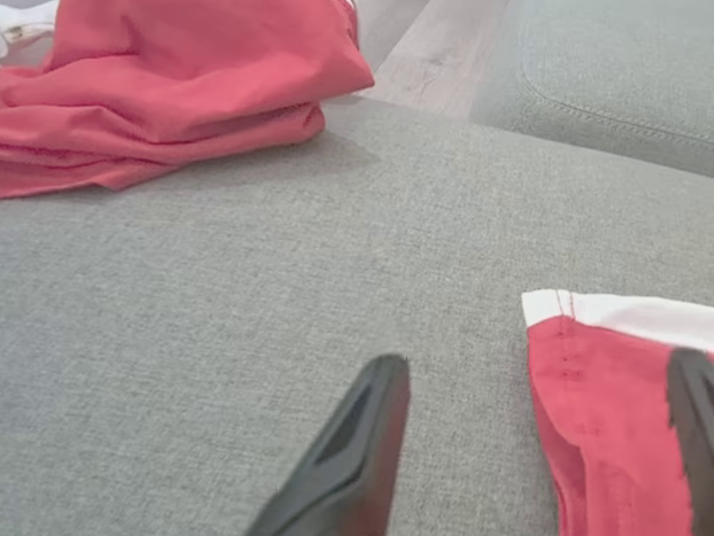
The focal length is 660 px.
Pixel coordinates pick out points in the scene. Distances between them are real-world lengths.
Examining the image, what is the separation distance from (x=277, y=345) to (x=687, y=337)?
0.150 meters

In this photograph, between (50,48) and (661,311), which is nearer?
(661,311)

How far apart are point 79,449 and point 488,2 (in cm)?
202.7

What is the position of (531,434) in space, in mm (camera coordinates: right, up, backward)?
(55, -54, -202)

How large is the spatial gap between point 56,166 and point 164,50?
0.259 ft

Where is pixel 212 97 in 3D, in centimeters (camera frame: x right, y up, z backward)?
(-6.2, 7.6, -32.3)

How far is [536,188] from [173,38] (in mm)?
189

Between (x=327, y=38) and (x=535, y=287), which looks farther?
(x=327, y=38)

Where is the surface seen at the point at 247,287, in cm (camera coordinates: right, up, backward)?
(-3.9, -0.8, -26.1)

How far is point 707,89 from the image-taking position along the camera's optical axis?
22.10 inches

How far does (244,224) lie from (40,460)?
0.125m

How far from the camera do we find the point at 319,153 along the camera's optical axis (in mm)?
354

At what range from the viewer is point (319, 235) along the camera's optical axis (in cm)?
29.0

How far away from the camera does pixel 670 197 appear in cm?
34.5

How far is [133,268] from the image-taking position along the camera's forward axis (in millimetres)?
271

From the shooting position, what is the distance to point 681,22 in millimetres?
687

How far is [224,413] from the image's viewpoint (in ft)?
0.697

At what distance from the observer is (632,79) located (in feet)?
1.872

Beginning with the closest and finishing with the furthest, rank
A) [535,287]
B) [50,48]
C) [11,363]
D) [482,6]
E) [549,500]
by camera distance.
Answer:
1. [549,500]
2. [11,363]
3. [535,287]
4. [50,48]
5. [482,6]

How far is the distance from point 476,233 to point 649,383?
11.2cm

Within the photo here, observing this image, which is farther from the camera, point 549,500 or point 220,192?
point 220,192

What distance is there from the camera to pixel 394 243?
286mm

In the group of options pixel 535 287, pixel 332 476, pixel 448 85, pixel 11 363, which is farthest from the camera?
pixel 448 85
